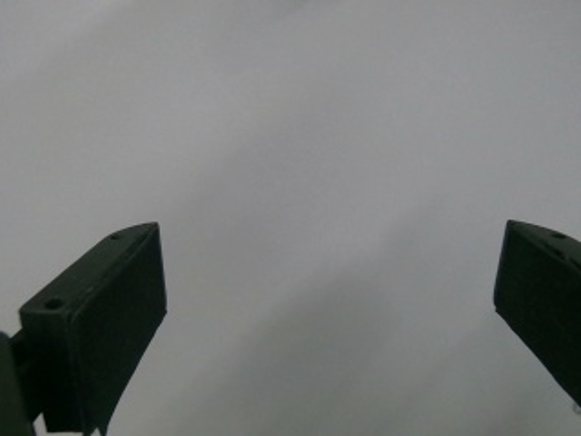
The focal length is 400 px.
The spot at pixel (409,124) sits seventeen centimetres from the camera.
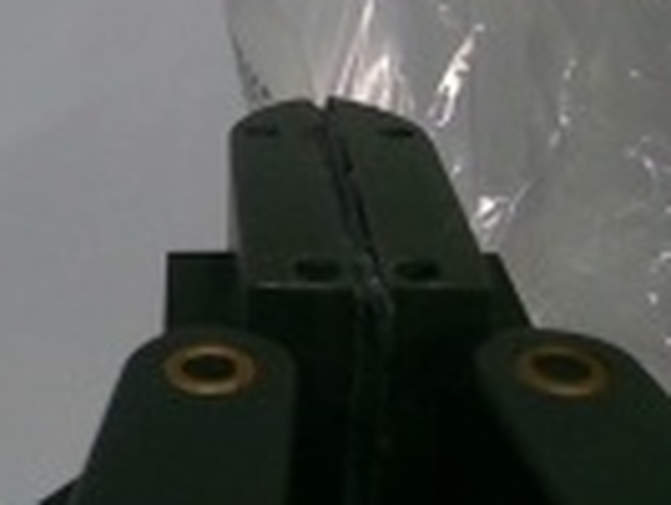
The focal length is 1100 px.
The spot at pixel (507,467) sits seven centimetres from the camera.
